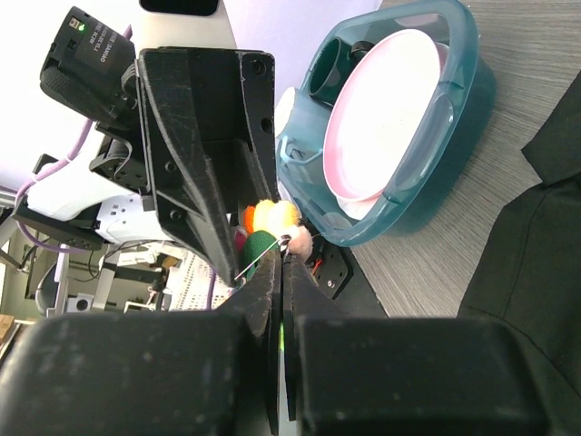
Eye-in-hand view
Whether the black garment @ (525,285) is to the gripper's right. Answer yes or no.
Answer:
yes
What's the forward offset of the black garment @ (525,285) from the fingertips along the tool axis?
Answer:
44 millimeters
